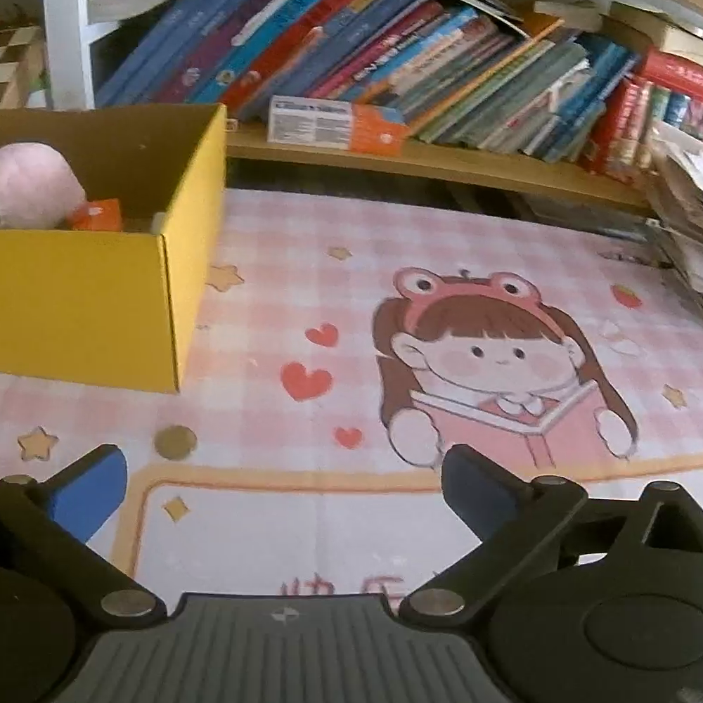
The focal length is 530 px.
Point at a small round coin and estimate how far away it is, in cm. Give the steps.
Pixel: (174, 441)
Endpoints: (152, 442), (197, 442)
Apparent size = 197 - 152 = 45 px
Real size ≈ 2.7 cm
Distance from the camera = focal length * real size / apparent size = 530 * 2.7 / 45 = 31.8 cm
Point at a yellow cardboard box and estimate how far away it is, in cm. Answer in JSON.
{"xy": [32, 308], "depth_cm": 28.6}
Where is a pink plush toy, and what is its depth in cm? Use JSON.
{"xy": [25, 193], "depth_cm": 31.8}
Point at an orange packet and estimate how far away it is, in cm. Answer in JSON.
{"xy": [97, 214], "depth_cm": 38.6}
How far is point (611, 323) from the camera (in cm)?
42.2
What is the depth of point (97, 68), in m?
0.542
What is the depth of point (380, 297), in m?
0.423
